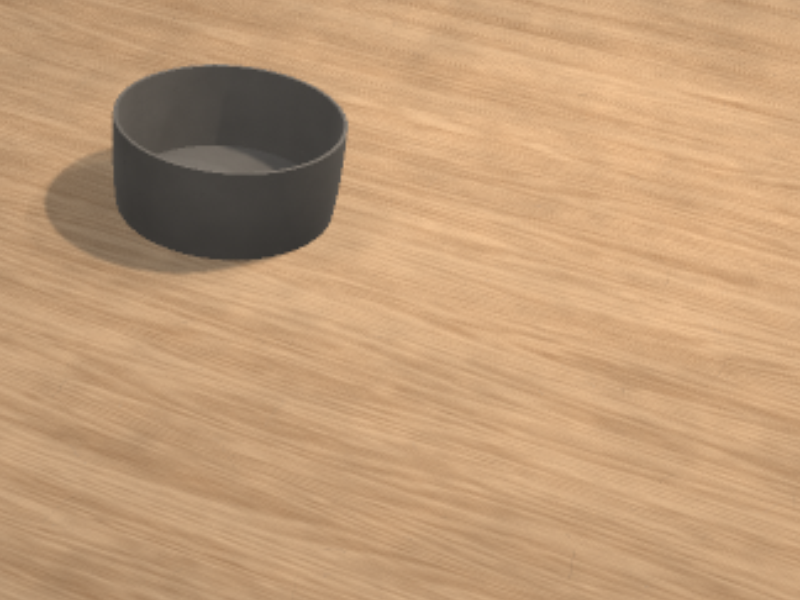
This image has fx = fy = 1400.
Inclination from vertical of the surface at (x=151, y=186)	1°
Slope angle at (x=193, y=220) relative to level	87°
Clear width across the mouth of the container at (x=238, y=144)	12.6 centimeters
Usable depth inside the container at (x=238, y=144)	5.2 centimeters
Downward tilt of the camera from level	34°
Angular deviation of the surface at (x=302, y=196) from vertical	1°
